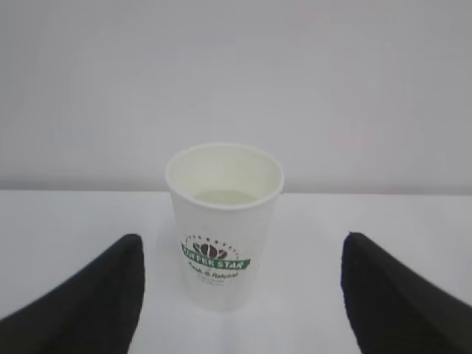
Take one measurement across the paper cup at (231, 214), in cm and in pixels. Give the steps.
True size ≈ 12.7 cm
Opposite edges: (218, 144), (247, 296)
Size in pixels = √((247 - 218)² + (296 - 144)²) = 155 px
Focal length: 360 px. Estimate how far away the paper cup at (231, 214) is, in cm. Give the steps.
Depth = focal length · true size / size in pixels = 360 · 12.7 / 155 = 29.5 cm
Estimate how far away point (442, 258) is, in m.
0.361
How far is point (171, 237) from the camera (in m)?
0.369
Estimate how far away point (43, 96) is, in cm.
38.7
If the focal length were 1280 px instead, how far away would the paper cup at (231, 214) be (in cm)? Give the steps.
Depth = focal length · true size / size in pixels = 1280 · 12.7 / 155 = 104.9 cm
